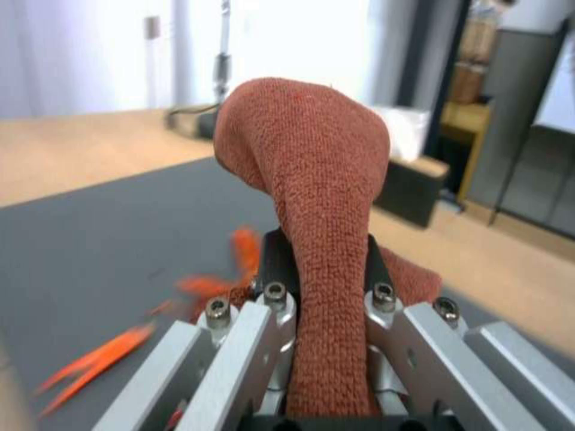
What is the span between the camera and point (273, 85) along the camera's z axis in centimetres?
13.9

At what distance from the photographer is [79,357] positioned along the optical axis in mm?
258

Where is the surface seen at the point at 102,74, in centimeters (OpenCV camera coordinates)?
(-54.4, -31.7, 87.1)

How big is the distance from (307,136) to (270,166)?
0.019 meters

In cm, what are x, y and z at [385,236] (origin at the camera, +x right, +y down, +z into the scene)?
(17.7, 2.7, 51.4)

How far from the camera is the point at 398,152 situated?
608 millimetres

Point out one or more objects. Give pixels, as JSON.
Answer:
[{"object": "rust-red towel", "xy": [312, 197]}]

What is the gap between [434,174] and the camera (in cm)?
55.3

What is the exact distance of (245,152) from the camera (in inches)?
5.85

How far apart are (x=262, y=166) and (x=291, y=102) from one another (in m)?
0.025

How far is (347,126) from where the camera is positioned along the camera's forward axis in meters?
0.129

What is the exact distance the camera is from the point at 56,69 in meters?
0.792

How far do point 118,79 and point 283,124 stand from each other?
973 millimetres

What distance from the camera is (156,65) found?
967 millimetres
